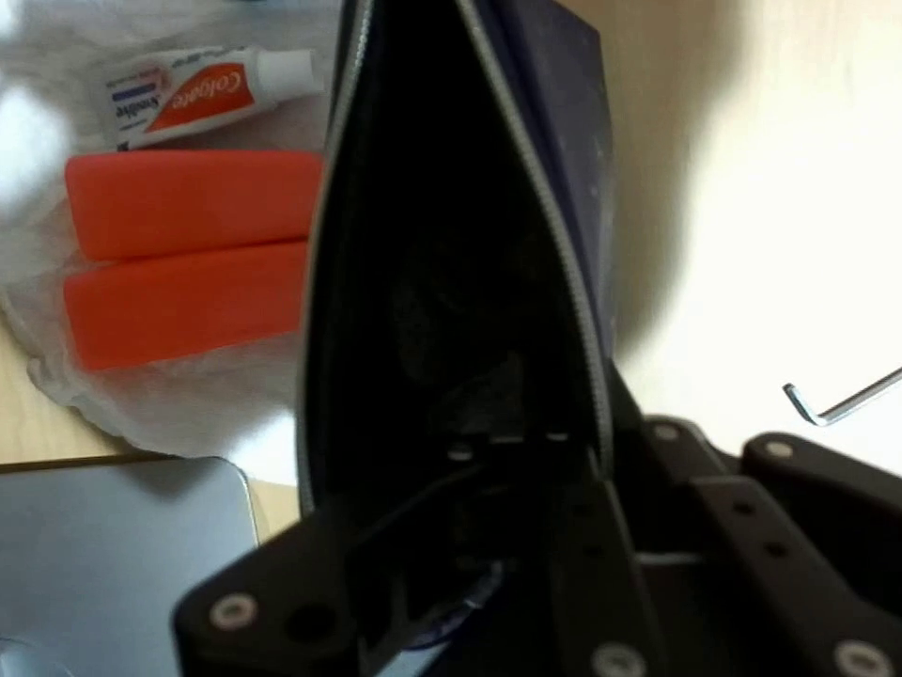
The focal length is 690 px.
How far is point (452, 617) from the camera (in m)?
0.120
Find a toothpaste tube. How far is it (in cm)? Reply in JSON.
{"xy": [178, 92], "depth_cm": 27.0}
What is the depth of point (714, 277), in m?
0.276
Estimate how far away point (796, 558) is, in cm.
8.7
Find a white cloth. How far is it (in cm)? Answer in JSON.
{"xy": [203, 405], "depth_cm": 29.9}
